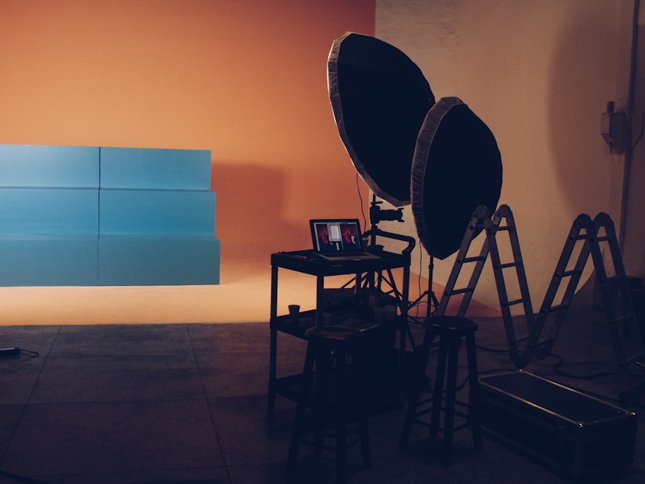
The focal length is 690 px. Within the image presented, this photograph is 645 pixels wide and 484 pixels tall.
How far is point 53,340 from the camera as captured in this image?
12.8 ft

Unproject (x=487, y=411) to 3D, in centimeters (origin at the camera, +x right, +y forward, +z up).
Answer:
(65, 273, -67)

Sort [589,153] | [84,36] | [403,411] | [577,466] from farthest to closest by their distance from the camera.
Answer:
1. [84,36]
2. [589,153]
3. [403,411]
4. [577,466]

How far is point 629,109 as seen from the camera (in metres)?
4.73

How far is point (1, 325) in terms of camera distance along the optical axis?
425 centimetres

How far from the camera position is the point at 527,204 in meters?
5.48

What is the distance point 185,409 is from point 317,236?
2.99 feet

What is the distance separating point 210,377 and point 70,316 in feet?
5.89

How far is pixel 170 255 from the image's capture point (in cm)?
592

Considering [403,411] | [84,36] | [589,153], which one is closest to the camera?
[403,411]

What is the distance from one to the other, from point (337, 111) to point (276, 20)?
5077 millimetres

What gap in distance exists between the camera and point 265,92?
7.65m

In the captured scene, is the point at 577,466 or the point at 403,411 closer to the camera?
the point at 577,466

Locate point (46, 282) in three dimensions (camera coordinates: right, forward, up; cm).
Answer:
(-232, 573, -34)

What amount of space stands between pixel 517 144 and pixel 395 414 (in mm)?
3292

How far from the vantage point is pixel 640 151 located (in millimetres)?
4676

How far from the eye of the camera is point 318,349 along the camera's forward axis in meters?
2.36

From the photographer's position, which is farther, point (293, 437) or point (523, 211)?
point (523, 211)

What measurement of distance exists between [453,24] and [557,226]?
246 cm

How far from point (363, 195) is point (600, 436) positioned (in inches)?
229

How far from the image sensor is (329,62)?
2944 mm

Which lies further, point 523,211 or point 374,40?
point 523,211

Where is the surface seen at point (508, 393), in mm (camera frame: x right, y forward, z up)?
(705, 2625, -576)
